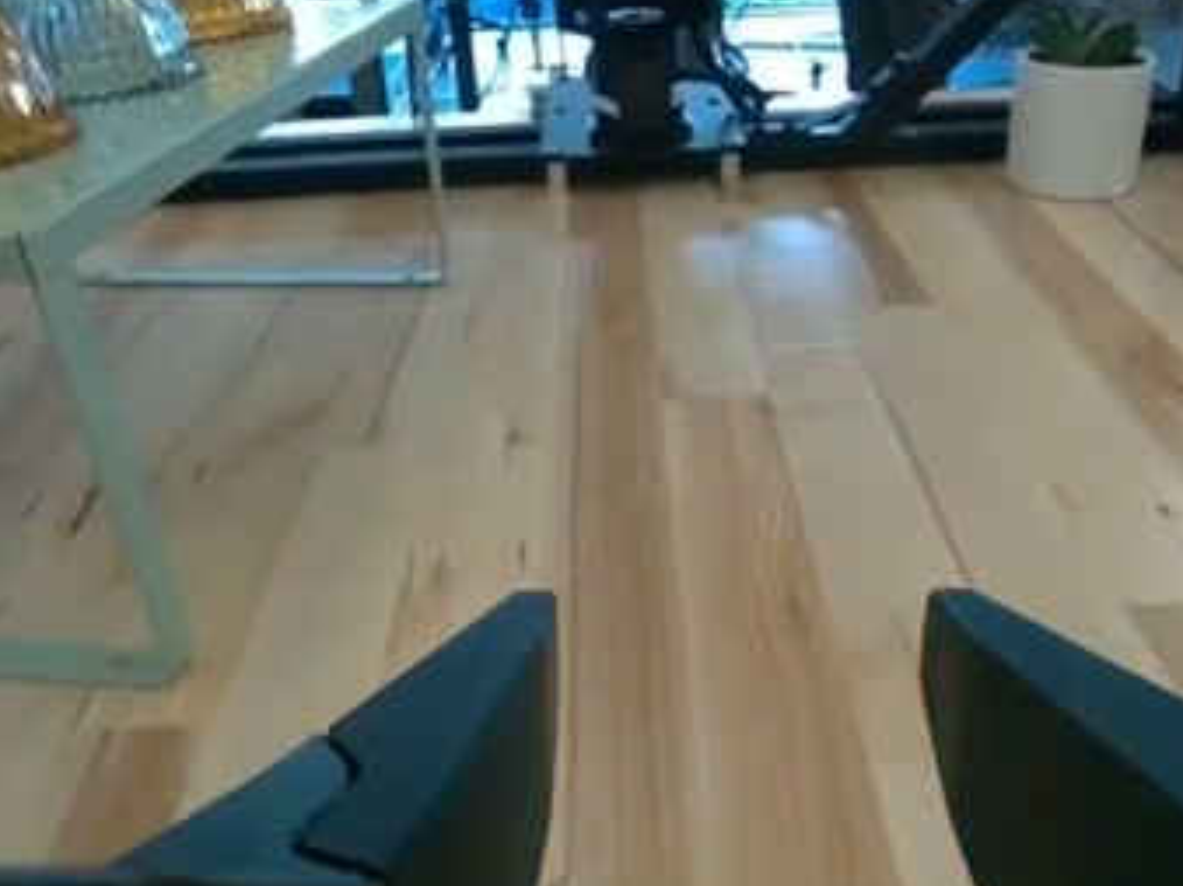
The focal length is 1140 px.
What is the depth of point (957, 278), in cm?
58.1
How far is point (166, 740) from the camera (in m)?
0.32
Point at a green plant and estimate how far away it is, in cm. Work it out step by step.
Pixel: (1083, 40)
Endpoints: (1030, 36), (1139, 36)
Size in pixels = 1139 − 1030 = 109 px
Actual size ≈ 6.0 cm
Depth = focal length × actual size ÷ size in pixels = 1140 × 6.0 ÷ 109 = 62.8 cm
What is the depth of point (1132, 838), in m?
0.07
